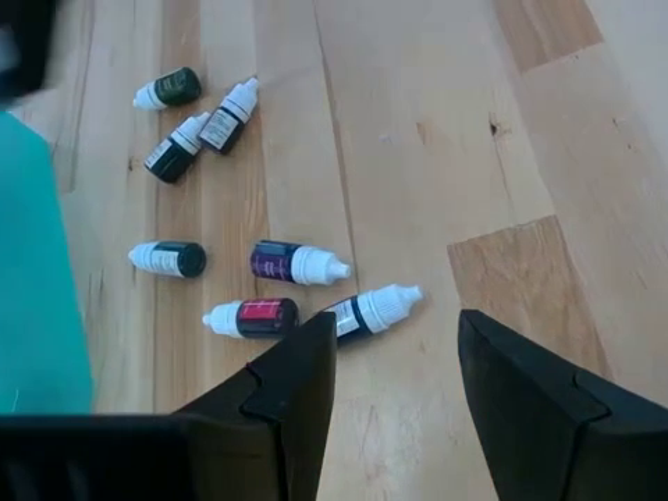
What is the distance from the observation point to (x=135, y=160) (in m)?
0.308

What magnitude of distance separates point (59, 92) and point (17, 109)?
5.1cm

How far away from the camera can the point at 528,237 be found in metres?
0.182

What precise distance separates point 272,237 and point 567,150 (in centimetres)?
14.5

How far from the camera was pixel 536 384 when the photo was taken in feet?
0.220

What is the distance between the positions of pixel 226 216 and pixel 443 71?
0.139 meters

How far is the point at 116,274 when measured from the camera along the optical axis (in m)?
0.279

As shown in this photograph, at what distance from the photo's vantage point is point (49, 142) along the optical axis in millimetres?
361

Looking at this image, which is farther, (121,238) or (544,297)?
(121,238)

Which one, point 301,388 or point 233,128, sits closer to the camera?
point 301,388

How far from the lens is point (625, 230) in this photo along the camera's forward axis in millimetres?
167

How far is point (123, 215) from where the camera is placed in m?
0.295

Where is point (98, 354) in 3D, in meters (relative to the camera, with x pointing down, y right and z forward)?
(0.060, -0.135, 0.264)

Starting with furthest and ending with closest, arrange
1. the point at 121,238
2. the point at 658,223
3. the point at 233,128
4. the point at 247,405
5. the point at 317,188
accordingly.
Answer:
the point at 121,238
the point at 233,128
the point at 317,188
the point at 658,223
the point at 247,405

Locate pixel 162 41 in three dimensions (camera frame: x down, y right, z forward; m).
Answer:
(-0.155, -0.127, 0.341)

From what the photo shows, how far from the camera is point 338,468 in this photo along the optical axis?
18.4 cm

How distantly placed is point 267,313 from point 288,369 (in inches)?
5.12

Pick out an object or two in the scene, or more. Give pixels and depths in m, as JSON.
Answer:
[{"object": "loose bottles", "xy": [276, 260], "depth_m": 0.210}]
